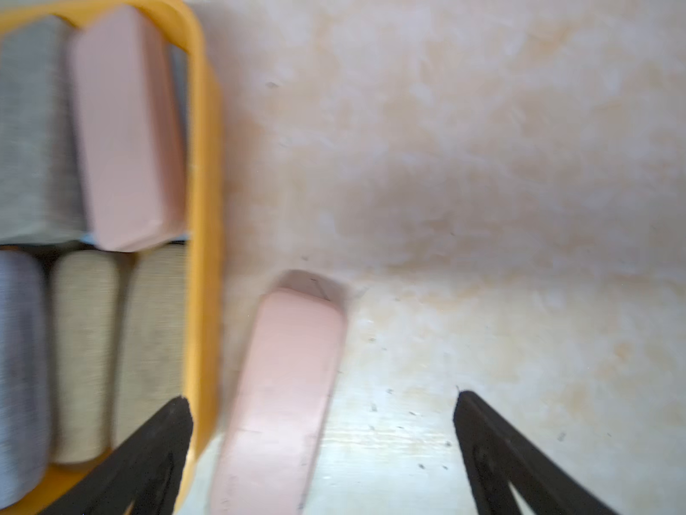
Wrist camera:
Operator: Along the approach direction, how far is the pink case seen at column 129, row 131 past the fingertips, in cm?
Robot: The fingertips would draw even with the pink case seen at column 129, row 131 after a forward move of 16.1 cm.
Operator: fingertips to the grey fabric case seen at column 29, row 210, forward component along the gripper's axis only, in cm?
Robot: For the fingertips to be even with the grey fabric case seen at column 29, row 210, the arm must advance 13.7 cm.
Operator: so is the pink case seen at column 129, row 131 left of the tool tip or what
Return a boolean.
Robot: True
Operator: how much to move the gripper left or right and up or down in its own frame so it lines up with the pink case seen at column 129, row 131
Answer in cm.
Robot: The in-plane displacement from the gripper axis to the pink case seen at column 129, row 131 amounts to 14.6 cm to the left and 6.7 cm up.
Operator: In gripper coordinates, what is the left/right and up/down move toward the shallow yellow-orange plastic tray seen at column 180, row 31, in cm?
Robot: The sideways and vertical offset from the gripper's axis to the shallow yellow-orange plastic tray seen at column 180, row 31 is 11.8 cm to the left and 13.2 cm up.
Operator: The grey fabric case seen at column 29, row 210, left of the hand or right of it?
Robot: To bring the tool in line with the grey fabric case seen at column 29, row 210, nudge it left.
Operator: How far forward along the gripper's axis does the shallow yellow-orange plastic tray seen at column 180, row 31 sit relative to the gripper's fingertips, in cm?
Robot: Depth-wise, along the approach, the shallow yellow-orange plastic tray lies in front of the fingers by 21.4 cm.
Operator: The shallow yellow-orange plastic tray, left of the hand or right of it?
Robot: To center on the shallow yellow-orange plastic tray, the arm must translate left.
